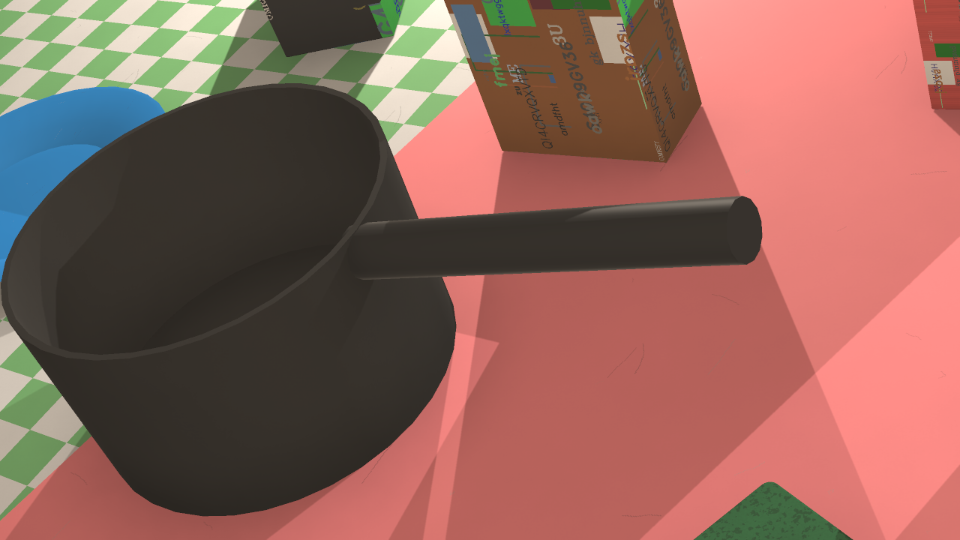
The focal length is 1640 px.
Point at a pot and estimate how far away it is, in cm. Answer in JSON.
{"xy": [242, 238], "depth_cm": 78.1}
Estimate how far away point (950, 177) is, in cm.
68.7
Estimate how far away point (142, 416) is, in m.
0.64
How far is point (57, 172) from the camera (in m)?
0.92
